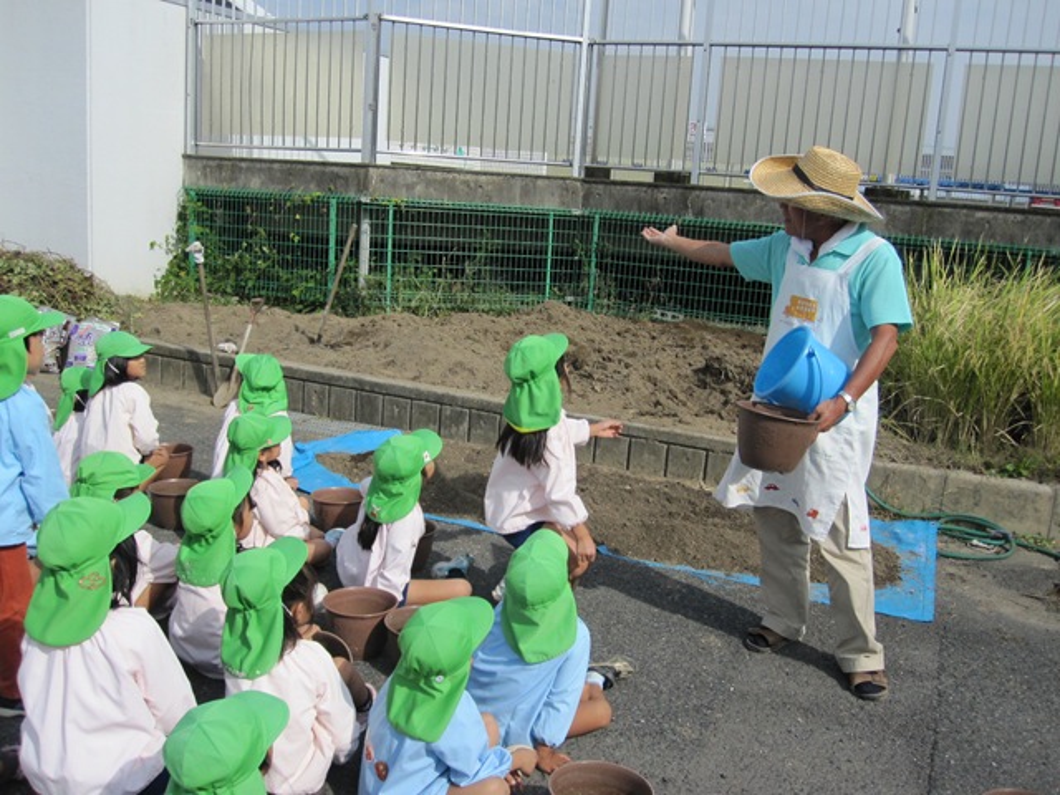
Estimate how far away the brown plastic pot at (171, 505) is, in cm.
547.7
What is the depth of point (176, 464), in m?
6.051
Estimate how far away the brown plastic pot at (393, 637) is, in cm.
415.2
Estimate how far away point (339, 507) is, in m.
5.605
